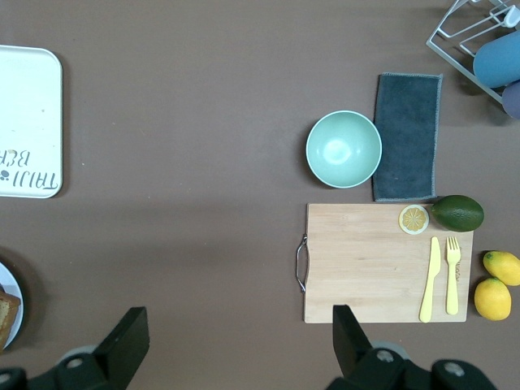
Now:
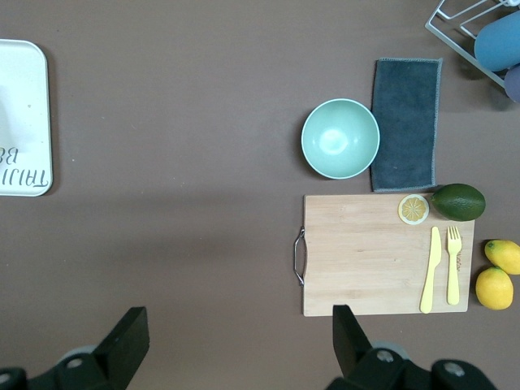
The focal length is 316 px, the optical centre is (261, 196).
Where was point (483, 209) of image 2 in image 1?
[481, 220]
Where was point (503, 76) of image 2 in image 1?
[500, 93]
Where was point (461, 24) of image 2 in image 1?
[461, 43]
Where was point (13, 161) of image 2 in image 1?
[24, 163]
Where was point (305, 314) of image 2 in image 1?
[306, 321]
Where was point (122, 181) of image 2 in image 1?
[130, 185]
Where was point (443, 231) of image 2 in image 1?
[442, 241]
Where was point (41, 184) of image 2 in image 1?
[50, 186]
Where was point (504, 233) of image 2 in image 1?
[503, 245]
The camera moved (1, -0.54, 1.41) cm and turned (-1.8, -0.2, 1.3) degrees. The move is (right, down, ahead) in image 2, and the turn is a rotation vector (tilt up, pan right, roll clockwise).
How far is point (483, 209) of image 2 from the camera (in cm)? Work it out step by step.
Same point in image 1: (481, 220)
Lens distortion: small
Without the rotation = (481, 220) rotated by (1.8, 0.2, -1.3) degrees = (483, 205)
Shift in y = 205 - 209 = -4 px, too small to triangulate
Depth ≈ 52.9 cm
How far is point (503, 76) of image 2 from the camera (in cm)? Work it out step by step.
Same point in image 1: (500, 93)
Lens distortion: small
Without the rotation = (500, 93) rotated by (1.8, 0.2, -1.3) degrees = (502, 76)
Shift in x = 502 - 503 = -1 px, too small to triangulate
Depth ≈ 56.3 cm
